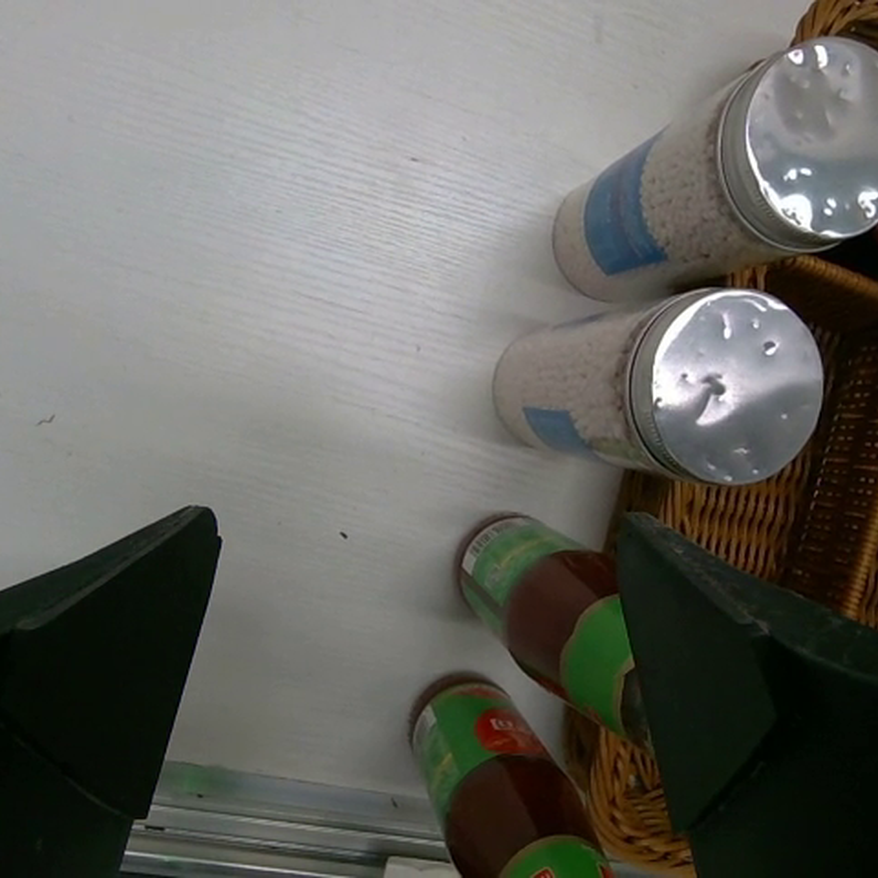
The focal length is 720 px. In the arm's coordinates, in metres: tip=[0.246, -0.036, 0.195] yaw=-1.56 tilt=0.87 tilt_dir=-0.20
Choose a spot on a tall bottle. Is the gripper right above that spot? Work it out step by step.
Tall bottle: pixel (511, 813)
Spot straight below the gripper: (331, 467)
Offset right in the picture ≈ 0.050 m
Offset up in the picture ≈ -0.112 m
Picture right, in the arm's axes = (cos(yaw), sin(yaw)) = (cos(-1.56), sin(-1.56)) = (0.011, -1.000)
Picture up, in the arm's axes = (-sin(yaw), cos(yaw)) = (1.000, 0.011)
Move = offset right * picture right + offset up * picture up = 0.050 * (0.011, -1.000) + (-0.112) * (1.000, 0.011) = (-0.111, -0.051) m
New position = tip + move = (0.246, -0.036) + (-0.111, -0.051) = (0.135, -0.087) m
Length of the move = sqrt((-0.111)^2 + (-0.051)^2) = 0.122 m
Lined up (within 0.02 m)? 0.122 >= 0.02, so no
